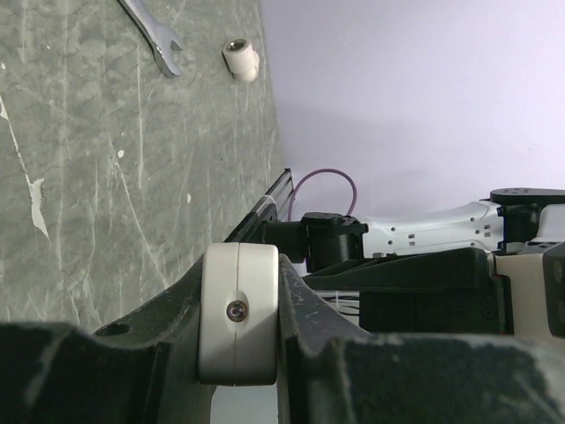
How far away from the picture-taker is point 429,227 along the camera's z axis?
0.519 meters

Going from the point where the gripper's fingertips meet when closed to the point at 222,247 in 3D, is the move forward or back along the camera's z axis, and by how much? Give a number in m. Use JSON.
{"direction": "back", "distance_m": 0.044}

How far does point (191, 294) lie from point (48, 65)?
195 millimetres

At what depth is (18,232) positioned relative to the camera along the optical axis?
18.9cm

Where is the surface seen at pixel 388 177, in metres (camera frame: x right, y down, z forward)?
(0.214, -0.070, 0.783)

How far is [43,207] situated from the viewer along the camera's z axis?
0.206m

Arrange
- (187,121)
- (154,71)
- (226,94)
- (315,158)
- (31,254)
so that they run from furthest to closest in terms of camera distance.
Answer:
(315,158)
(226,94)
(187,121)
(154,71)
(31,254)

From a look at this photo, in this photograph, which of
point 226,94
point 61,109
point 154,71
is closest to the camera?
point 61,109

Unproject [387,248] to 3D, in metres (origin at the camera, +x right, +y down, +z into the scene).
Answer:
(0.138, 0.049, 0.513)

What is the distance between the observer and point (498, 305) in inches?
7.95

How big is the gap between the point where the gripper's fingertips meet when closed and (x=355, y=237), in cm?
37.7

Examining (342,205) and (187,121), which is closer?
(187,121)

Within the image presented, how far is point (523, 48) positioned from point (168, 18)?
1.986 feet

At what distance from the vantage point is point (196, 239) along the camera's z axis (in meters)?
0.385

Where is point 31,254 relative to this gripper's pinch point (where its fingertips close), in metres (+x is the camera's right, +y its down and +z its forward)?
(-0.121, 0.005, 0.048)

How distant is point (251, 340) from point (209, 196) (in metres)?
0.339

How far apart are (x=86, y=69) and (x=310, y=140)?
22.80 inches

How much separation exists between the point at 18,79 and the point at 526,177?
80.5 centimetres

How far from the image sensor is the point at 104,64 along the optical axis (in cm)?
26.3

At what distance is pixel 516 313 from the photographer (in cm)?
20.1

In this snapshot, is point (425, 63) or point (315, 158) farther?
point (315, 158)

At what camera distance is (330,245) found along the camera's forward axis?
0.506 m

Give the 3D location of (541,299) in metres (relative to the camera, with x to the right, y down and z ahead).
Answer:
(0.126, 0.042, 0.189)

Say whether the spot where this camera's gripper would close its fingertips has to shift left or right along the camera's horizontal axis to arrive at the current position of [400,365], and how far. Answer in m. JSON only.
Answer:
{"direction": "right", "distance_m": 0.023}

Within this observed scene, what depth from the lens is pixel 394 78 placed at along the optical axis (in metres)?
0.716

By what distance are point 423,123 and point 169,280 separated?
59.0cm

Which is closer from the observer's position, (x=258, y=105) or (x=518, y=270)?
(x=518, y=270)
